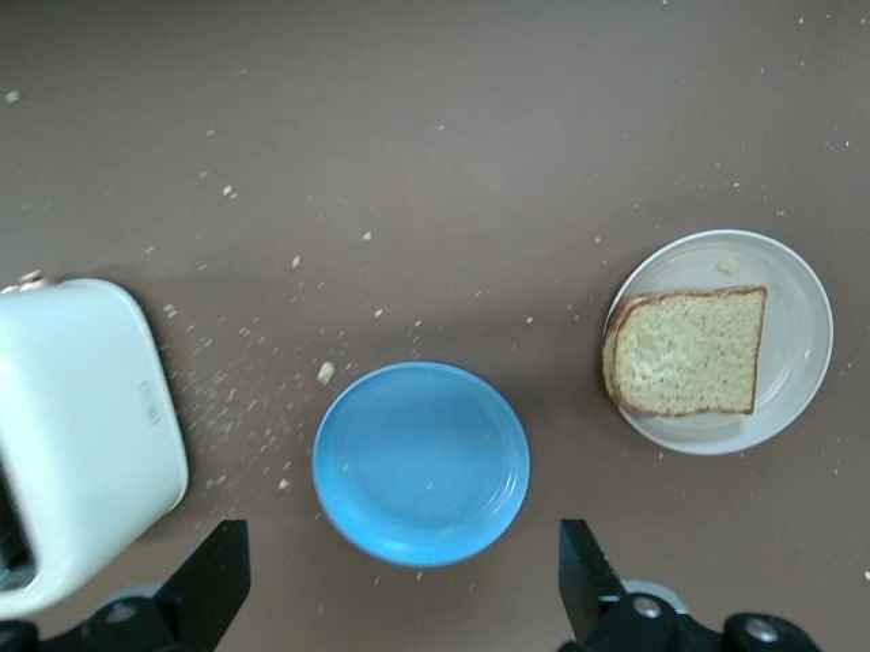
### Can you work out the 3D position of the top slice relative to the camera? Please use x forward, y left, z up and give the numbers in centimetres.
44.4, -20.5, -1.5

